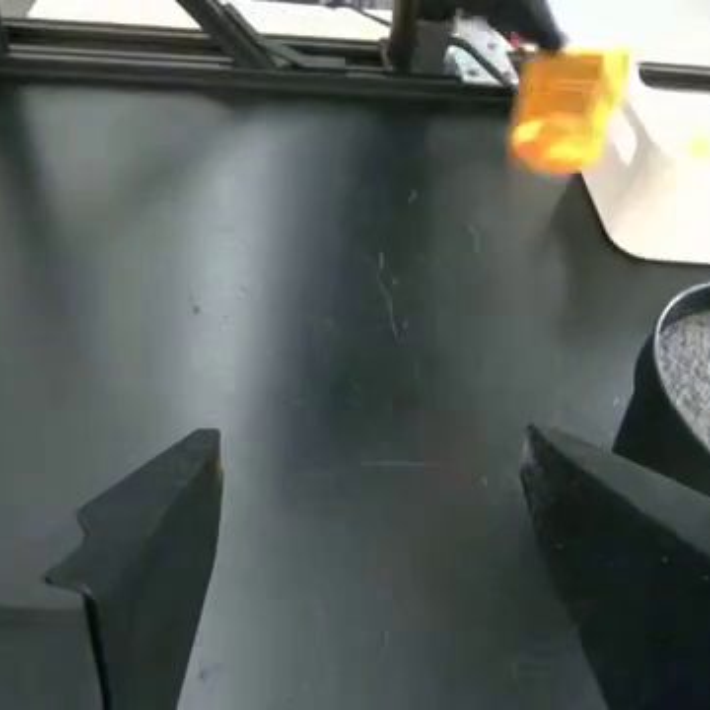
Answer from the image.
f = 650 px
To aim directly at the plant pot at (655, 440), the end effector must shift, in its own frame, down.
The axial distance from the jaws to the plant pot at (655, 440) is 123 millimetres.
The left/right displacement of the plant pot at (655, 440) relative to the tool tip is 116 millimetres to the right.
